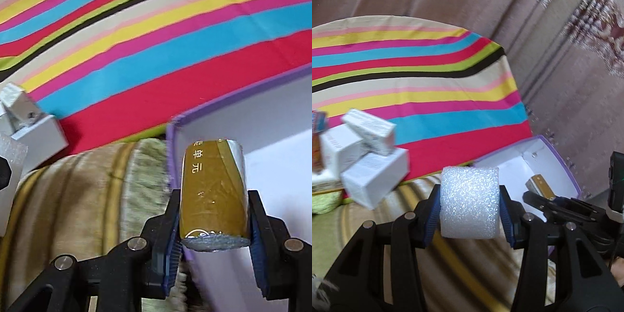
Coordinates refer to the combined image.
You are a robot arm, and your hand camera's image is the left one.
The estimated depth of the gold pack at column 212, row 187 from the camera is 0.09 m.
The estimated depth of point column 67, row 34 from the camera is 0.45 m.
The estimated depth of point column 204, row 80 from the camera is 0.24 m.
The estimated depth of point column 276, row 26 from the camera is 0.24 m.
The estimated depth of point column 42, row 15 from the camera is 0.55 m.
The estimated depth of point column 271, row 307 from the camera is 0.20 m.
